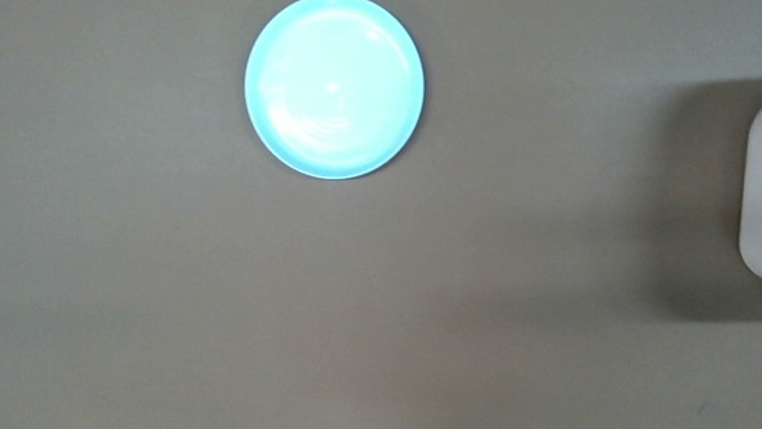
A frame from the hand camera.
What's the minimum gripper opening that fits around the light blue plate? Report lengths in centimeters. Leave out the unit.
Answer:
18.7
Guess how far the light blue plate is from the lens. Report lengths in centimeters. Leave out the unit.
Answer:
56.5
